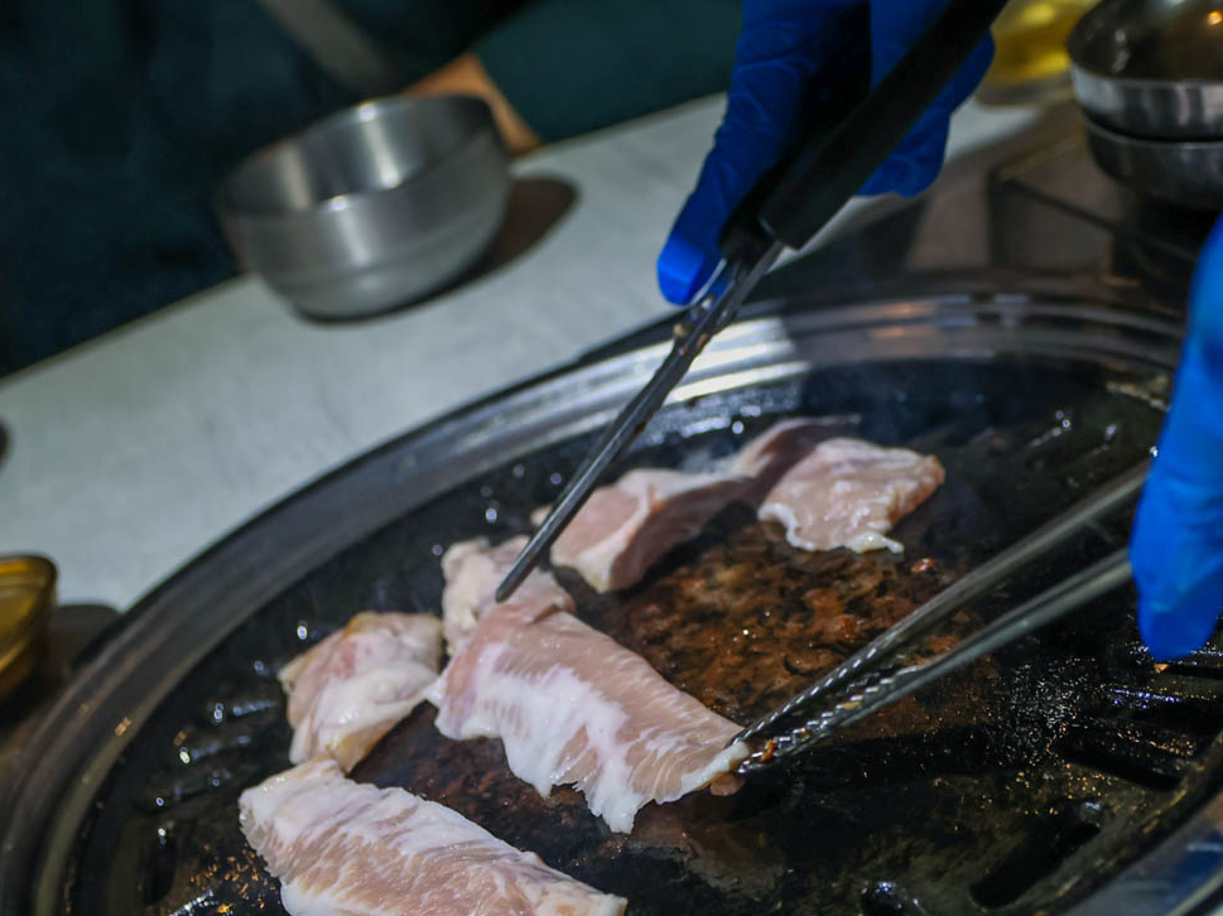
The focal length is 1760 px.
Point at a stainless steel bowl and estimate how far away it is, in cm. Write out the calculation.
Location: (369, 205)
Edge pixels: (236, 250), (505, 157)
Size in pixels = √((505 - 236)² + (250 - 157)²) = 285 px
Physical size ≈ 10.8 cm
Distance = focal length · physical size / size in pixels = 1760 · 10.8 / 285 = 66.7 cm
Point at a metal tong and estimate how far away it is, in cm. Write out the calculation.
Location: (891, 644)
Edge pixels: (740, 767), (1146, 471)
Size in pixels = √((1146 - 740)² + (767 - 471)²) = 502 px
Physical size ≈ 11.4 cm
Distance = focal length · physical size / size in pixels = 1760 · 11.4 / 502 = 40.0 cm
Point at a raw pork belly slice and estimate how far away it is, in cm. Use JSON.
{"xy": [429, 898], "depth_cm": 41.0}
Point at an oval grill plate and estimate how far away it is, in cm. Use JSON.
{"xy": [687, 869], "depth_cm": 40.6}
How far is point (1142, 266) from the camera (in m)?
0.524
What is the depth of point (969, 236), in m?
0.574
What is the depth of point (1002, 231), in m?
0.572
